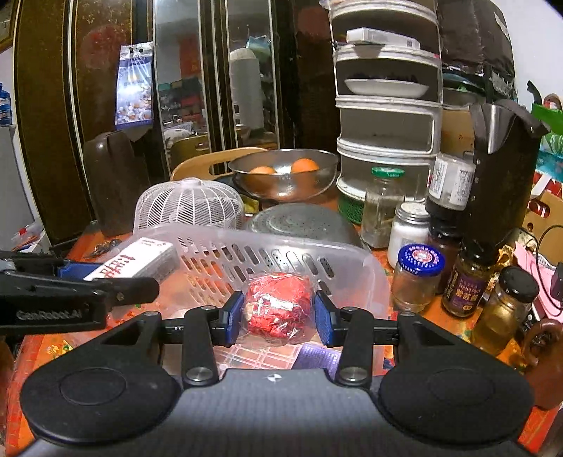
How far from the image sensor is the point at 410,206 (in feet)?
1.22

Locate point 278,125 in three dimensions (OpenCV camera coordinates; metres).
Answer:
(-0.003, -0.512, 1.153)

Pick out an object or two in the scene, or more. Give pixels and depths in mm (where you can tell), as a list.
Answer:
- black kettle (503, 183)
- tissue pack (137, 262)
- basket (369, 271): 216 mm
- upturned metal colander (303, 221): 427 mm

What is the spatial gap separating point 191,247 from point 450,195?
0.36 m

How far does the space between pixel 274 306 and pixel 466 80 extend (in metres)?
0.92

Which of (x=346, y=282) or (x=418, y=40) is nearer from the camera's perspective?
(x=346, y=282)

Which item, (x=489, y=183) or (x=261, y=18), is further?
(x=261, y=18)

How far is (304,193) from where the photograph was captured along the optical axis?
0.65 m

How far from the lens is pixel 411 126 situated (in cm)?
41.8

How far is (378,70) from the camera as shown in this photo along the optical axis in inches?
15.34

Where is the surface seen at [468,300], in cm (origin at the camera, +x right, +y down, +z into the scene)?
(25.0, 8.8, 27.2)

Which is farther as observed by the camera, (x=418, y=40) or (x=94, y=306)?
(x=418, y=40)

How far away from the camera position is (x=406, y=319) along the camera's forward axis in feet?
0.28

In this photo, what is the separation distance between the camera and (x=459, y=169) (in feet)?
0.94

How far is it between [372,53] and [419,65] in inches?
3.77

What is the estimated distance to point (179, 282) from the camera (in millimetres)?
334

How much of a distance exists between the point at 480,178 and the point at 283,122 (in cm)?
100.7

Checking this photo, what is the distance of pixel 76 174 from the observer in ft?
2.87
